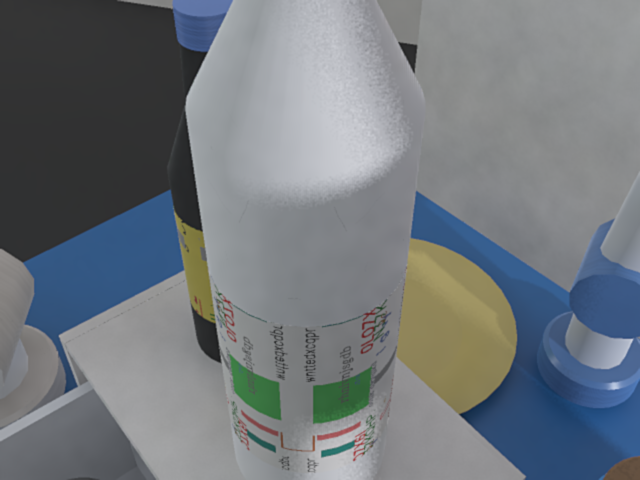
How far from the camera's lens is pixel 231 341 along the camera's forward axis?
0.326 metres

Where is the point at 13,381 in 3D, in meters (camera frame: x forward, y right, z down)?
(0.609, -0.251, 0.116)

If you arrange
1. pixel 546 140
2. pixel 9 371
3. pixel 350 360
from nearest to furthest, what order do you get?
pixel 350 360 → pixel 9 371 → pixel 546 140

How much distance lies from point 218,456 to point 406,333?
30.8 centimetres

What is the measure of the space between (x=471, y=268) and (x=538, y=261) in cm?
35.2

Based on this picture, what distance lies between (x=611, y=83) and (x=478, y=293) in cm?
30.9

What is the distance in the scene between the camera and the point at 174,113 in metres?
2.618

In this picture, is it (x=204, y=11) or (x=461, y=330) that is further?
(x=461, y=330)

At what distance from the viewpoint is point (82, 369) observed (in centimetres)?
47.2

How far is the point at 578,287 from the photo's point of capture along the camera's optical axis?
1.874 ft

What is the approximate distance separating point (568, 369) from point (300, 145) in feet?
1.539

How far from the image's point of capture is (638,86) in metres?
0.814

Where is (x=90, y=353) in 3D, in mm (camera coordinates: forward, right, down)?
(479, -148, 73)

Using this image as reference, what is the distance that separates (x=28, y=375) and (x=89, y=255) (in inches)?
7.14

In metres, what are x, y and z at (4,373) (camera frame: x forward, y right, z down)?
(0.559, -0.237, 0.100)

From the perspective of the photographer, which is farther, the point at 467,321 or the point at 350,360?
the point at 467,321

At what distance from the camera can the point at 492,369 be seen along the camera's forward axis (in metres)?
0.658

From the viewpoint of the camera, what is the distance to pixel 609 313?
0.572 meters

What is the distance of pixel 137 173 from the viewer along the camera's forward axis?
237.4 centimetres

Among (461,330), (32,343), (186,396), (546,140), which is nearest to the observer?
(186,396)

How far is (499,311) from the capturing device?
70.6 cm

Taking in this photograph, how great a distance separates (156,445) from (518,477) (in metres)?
0.207

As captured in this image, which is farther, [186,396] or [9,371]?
[9,371]
